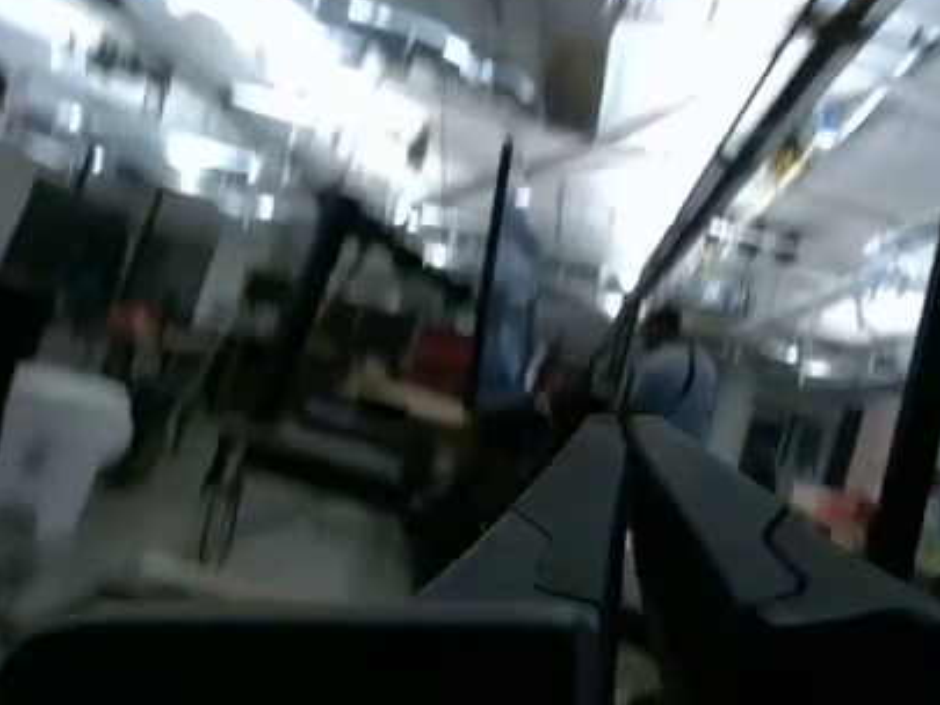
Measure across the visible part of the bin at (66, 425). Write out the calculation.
Physical span ≈ 44.6 cm
Edge pixels: (1, 442), (103, 467)
Span in pixels = sqrt((103 - 1)^2 + (467 - 442)^2) = 105 px
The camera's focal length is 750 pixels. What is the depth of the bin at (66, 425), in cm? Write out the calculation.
Distance = focal length * physical span / span in pixels = 750 * 44.6 / 105 = 318.6 cm
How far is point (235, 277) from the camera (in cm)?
448.6
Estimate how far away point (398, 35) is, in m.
3.854
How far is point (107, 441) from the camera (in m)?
3.440
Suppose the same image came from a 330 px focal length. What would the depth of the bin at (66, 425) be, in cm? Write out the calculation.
Distance = focal length * physical span / span in pixels = 330 * 44.6 / 105 = 140.2 cm
